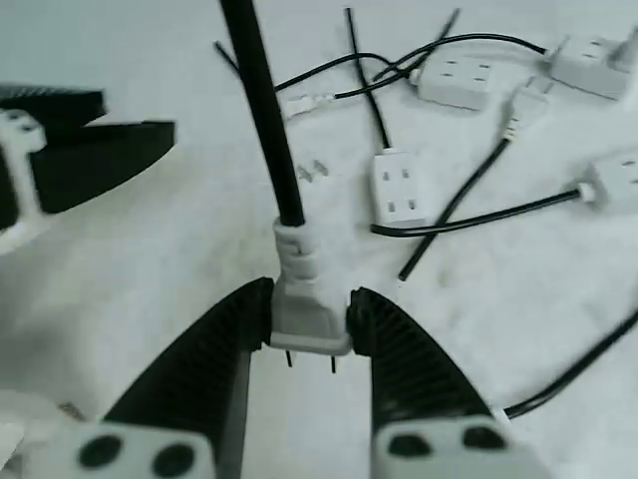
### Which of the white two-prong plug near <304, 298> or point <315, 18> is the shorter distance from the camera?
The white two-prong plug near <304, 298> sits closer.

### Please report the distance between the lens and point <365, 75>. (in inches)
13 in from the camera.

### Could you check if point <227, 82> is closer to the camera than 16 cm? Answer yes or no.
no

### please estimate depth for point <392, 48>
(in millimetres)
Roughly 354 mm from the viewpoint.

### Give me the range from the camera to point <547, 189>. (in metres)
Estimated at 0.27 m.

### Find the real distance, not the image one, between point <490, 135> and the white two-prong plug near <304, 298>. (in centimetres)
Roughly 23 cm in a straight line.

